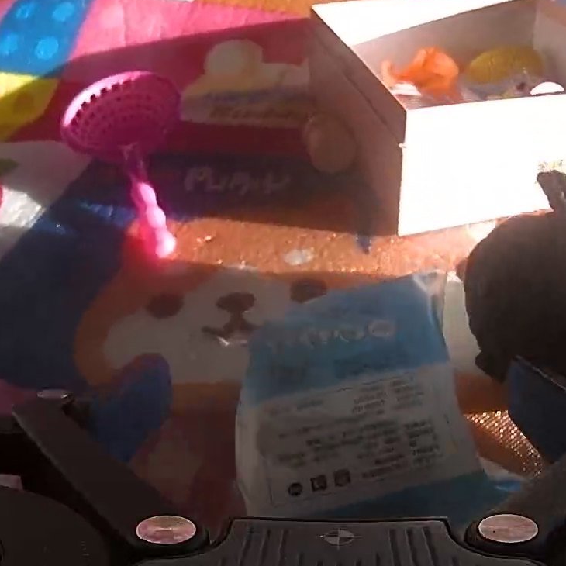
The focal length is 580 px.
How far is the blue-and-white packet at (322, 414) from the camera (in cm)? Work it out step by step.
Real size ≈ 6.3 cm
Opposite edges: (236, 431), (455, 390)
Size in pixels = sqrt((455 - 236)^2 + (431 - 390)^2) = 223 px
Depth = focal length * real size / size in pixels = 580 * 6.3 / 223 = 16.4 cm
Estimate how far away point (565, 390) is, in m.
0.109
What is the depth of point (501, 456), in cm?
18.7
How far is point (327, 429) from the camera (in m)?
0.150
